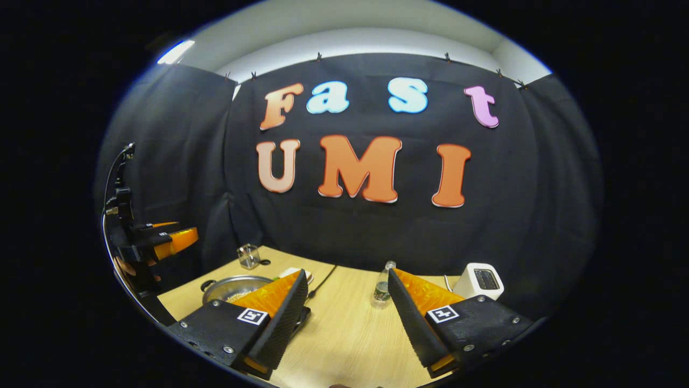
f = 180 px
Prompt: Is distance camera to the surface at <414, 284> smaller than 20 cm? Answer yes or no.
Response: yes

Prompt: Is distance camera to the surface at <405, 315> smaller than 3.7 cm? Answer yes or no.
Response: no

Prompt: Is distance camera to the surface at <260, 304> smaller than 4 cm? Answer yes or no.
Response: no

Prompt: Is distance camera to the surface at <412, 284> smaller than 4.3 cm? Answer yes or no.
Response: no

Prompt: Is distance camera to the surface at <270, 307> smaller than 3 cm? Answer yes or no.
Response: no

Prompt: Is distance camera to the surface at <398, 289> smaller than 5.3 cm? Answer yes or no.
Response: no

